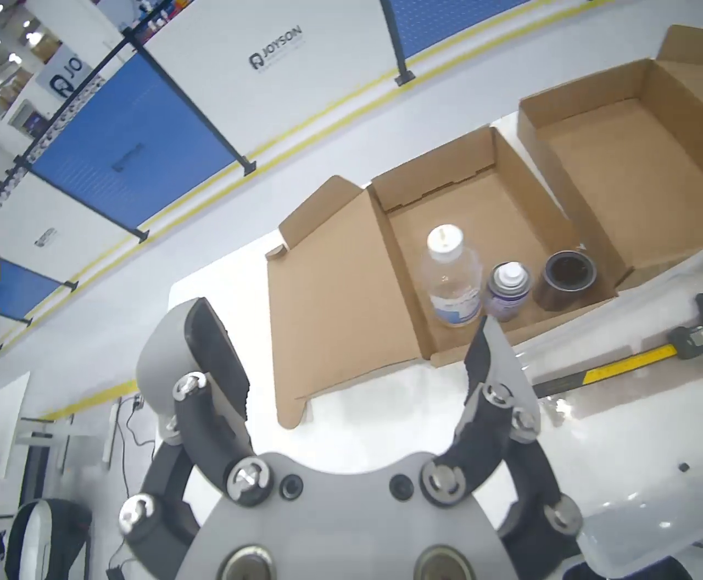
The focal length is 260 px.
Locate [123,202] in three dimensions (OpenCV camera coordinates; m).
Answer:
(-2.182, -0.967, 2.447)

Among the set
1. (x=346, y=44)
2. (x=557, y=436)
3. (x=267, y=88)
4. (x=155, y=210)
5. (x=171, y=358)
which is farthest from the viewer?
(x=155, y=210)

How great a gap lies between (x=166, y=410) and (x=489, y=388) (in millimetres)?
107

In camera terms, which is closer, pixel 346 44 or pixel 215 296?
pixel 215 296

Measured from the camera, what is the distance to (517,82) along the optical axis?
148.7cm

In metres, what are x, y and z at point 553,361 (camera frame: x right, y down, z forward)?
(0.256, 0.075, 0.316)

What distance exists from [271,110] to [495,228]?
7.606 feet

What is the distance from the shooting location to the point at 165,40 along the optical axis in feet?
4.98

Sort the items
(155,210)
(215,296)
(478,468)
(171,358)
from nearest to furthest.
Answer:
(478,468)
(171,358)
(215,296)
(155,210)

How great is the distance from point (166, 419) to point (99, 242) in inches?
151.89

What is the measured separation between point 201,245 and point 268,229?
0.72m

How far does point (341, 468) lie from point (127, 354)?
96.00 inches

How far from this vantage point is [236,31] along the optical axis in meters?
1.56

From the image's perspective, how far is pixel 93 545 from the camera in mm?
1400

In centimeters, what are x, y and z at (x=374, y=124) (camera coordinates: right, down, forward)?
(20.0, -127.7, 186.2)

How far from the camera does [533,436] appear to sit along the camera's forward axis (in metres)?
0.08

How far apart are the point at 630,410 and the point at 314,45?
2444mm

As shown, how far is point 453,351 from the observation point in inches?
12.36

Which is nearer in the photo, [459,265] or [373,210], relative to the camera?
[459,265]

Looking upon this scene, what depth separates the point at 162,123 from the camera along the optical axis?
1940 mm

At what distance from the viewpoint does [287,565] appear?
0.05 m

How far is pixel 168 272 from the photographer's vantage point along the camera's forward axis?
2246 mm

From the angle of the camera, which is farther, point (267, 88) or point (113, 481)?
point (267, 88)
